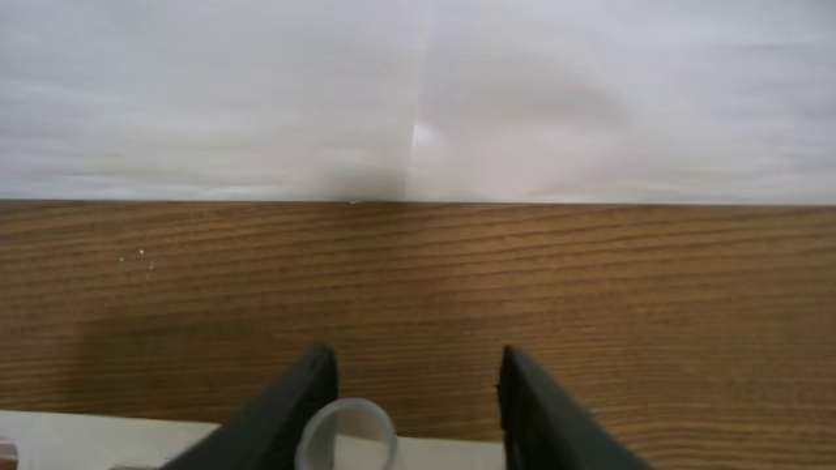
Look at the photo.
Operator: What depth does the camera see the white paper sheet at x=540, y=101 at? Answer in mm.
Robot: 219 millimeters
